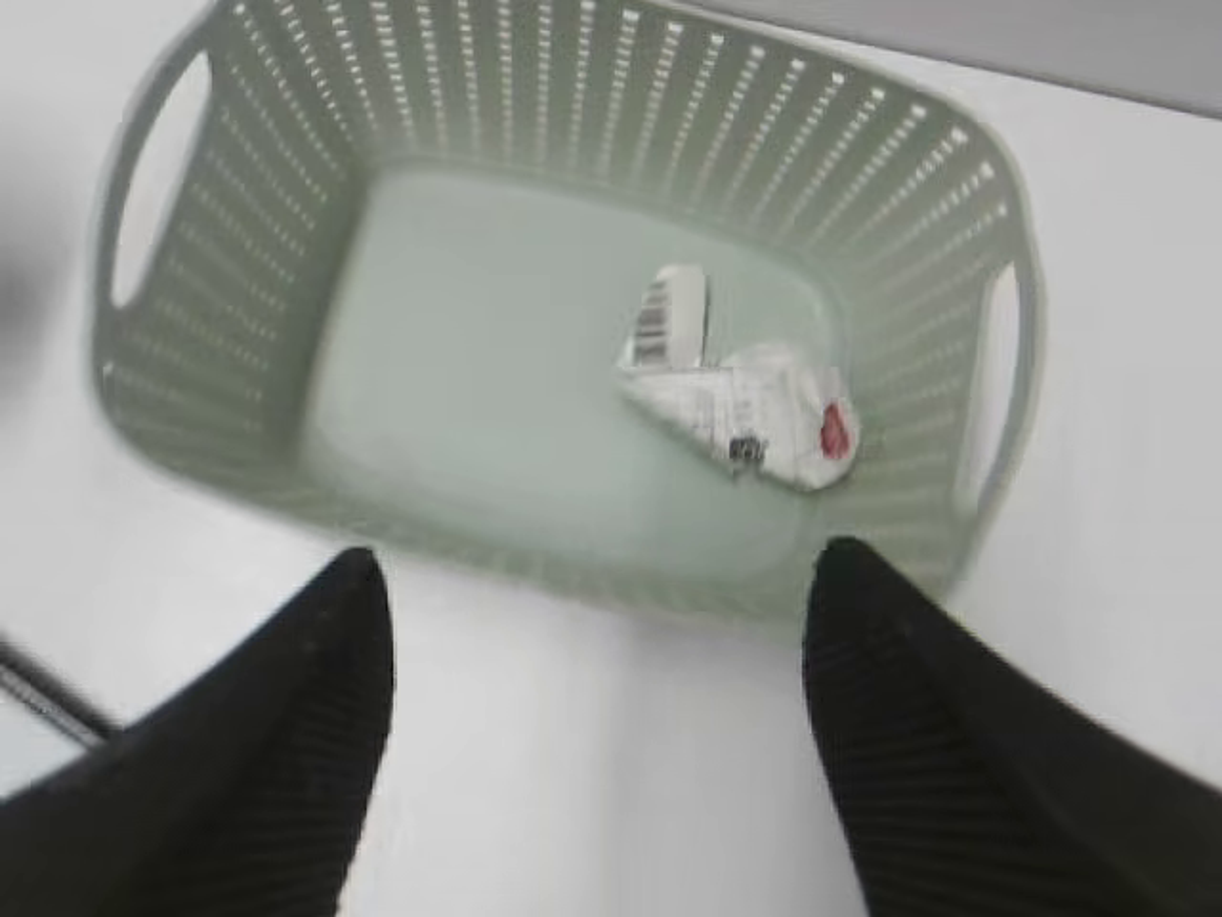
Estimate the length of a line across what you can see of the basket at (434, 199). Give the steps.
Actual size: about 29.8 cm
Edges: (115, 163), (1029, 411)
Size in pixels = sqrt((1029 - 115)^2 + (411 - 163)^2) = 947 px
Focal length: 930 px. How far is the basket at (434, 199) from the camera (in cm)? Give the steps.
Distance from the camera = focal length * actual size / size in pixels = 930 * 29.8 / 947 = 29.3 cm
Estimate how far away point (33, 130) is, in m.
0.289
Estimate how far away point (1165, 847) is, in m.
0.061
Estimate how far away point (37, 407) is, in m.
0.277
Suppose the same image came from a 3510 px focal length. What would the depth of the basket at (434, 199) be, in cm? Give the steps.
Distance from the camera = focal length * actual size / size in pixels = 3510 * 29.8 / 947 = 110.5 cm
